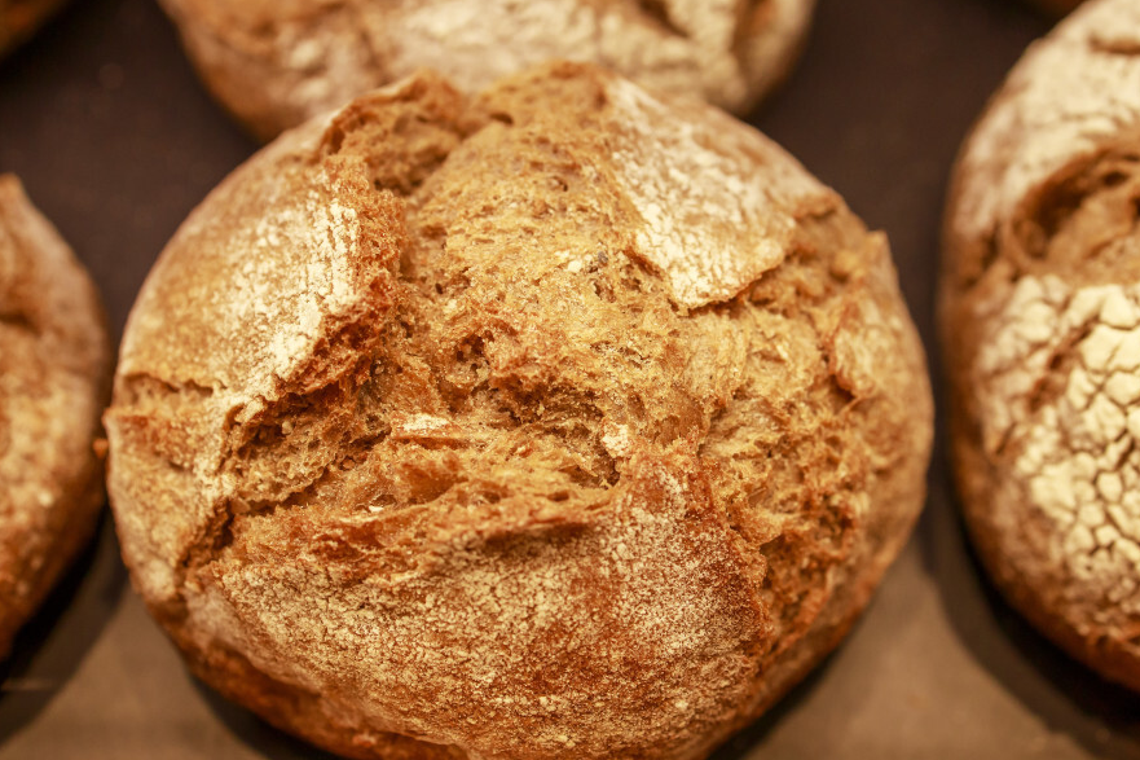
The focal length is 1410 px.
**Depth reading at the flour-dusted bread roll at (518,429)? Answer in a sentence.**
The camera is separated from the flour-dusted bread roll at (518,429) by 18.9 centimeters.

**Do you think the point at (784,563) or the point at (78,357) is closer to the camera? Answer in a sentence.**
Measured from the camera, the closer of the point at (784,563) and the point at (78,357) is the point at (784,563).

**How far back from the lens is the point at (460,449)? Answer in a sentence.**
The z-distance from the camera to the point at (460,449) is 18.6 centimeters.

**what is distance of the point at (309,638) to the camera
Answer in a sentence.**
The range from the camera to the point at (309,638) is 19.1 centimeters.

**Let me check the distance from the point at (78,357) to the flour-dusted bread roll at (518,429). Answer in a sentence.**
The distance separating the point at (78,357) and the flour-dusted bread roll at (518,429) is roughly 8.8 centimeters.

